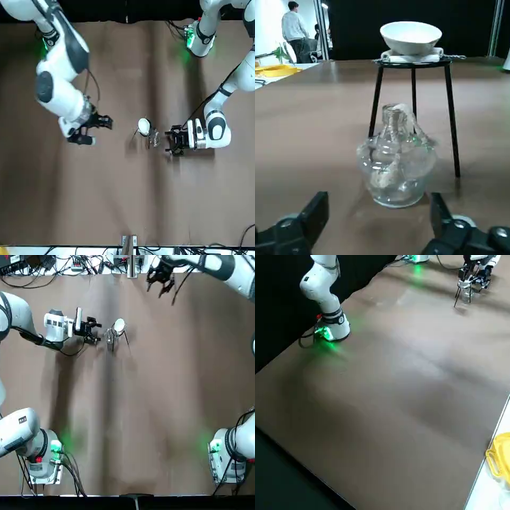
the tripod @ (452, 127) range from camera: 8.7 inches.
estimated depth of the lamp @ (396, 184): 7.4 inches.
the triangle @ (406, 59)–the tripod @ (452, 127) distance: 3.4 inches.
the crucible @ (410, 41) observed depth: 7.9 inches.
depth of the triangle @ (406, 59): 8.1 inches.
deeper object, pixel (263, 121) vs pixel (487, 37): Pixel (487, 37).
